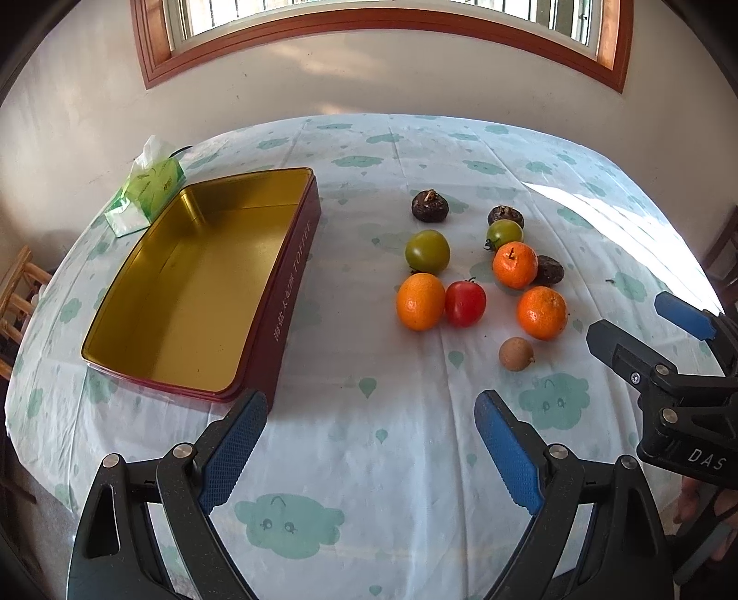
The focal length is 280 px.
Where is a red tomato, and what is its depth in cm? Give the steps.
Pixel: (465, 303)
Edges: (466, 280), (466, 327)
Span in pixels = 327 - 280 = 47 px
Physical span ≈ 3.4 cm
Depth = focal length · physical span / span in pixels = 280 · 3.4 / 47 = 20.3 cm
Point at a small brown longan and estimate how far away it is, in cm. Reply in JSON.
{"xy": [515, 353], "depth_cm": 17.1}
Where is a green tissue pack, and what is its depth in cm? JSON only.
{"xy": [148, 189], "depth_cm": 29.4}
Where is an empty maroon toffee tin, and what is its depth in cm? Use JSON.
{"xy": [295, 277], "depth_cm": 22.0}
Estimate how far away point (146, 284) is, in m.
0.219
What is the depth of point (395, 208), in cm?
29.3
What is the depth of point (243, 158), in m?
0.405
